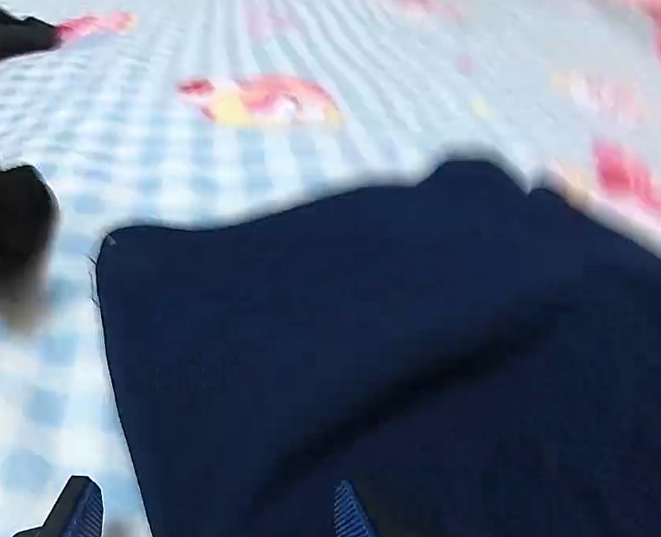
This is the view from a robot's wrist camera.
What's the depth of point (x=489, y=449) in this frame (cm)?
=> ~14.5 cm
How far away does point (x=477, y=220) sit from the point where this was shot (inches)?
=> ~9.2 in
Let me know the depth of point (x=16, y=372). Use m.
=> ~0.138 m
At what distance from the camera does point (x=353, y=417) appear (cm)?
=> ~14.1 cm
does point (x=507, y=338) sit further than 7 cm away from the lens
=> Yes
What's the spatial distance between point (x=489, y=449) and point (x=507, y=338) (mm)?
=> ~47 mm
